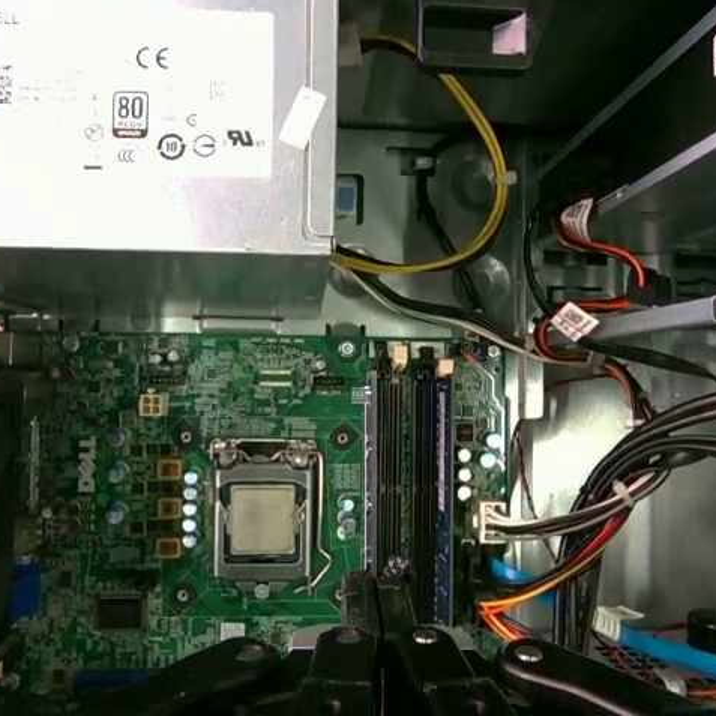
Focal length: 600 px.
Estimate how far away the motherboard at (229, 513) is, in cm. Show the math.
Actual span: about 21.2 cm
Opposite edges: (27, 513), (478, 513)
Span in pixels = 478 - 27 = 451 px
Depth = focal length * actual span / span in pixels = 600 * 21.2 / 451 = 28.2 cm
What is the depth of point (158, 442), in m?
0.284
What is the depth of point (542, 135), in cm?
30.1
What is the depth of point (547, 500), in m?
0.308
